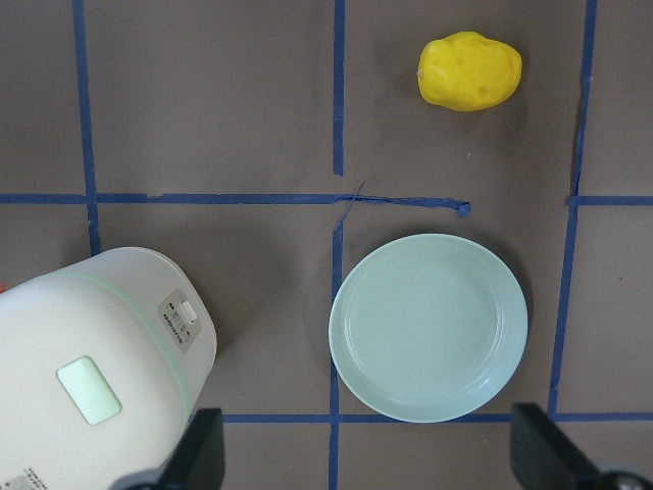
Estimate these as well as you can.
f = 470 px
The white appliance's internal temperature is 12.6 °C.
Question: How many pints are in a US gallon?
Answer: 8 pints

Question: If you stretched a string from the point seen at (189, 310) straight to the spot at pixel (466, 40), how long would it be?
Answer: approx. 13 in

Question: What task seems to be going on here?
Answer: The gripper may be about to pick up the yellow object and put it on the plate.

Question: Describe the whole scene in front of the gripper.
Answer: A brown surface is marked into a grid with blue tape, some of it torn and peeling. A pale round plate and a lumpy yellow object lie on it, and a white rounded appliance is at the lower left. Dark gripper fingers show at the bottom edge.

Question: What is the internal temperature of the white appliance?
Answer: The white appliance's internal temperature is 12.6 °C.

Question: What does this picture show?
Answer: It shows a pale plate, a lumpy yellow object and a white appliance on a brown surface with blue tape lines, seen from above a gripper.

